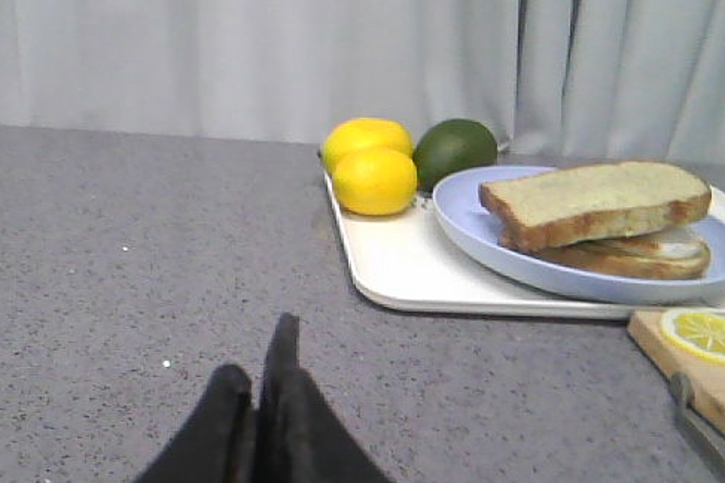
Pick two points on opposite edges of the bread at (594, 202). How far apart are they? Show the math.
True size: about 14.2 cm
Edge pixels: (501, 218), (708, 183)
Size in pixels = sqrt((708 - 501)^2 + (218 - 183)^2) = 210 px
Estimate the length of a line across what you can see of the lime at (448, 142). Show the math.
True size: about 4.7 cm
Edge pixels: (440, 122), (460, 169)
Size in pixels = sqrt((460 - 440)^2 + (169 - 122)^2) = 51 px
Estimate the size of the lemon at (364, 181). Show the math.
True size: about 6.7 cm
Edge pixels: (332, 181), (416, 181)
Size in pixels = 416 - 332 = 84 px
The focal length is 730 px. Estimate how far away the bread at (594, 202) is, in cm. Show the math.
Depth = focal length * true size / size in pixels = 730 * 14.2 / 210 = 49.4 cm
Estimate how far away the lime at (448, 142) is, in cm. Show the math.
Depth = focal length * true size / size in pixels = 730 * 4.7 / 51 = 67.3 cm
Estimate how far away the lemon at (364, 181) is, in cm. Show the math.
Depth = focal length * true size / size in pixels = 730 * 6.7 / 84 = 58.2 cm
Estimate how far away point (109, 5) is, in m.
0.716
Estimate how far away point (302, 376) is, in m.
0.109
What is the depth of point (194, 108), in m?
0.769
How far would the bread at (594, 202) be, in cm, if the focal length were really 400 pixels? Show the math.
Depth = focal length * true size / size in pixels = 400 * 14.2 / 210 = 27.0 cm
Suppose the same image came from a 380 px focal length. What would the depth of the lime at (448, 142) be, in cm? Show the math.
Depth = focal length * true size / size in pixels = 380 * 4.7 / 51 = 35.0 cm
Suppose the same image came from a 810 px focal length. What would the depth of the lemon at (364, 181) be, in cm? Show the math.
Depth = focal length * true size / size in pixels = 810 * 6.7 / 84 = 64.6 cm
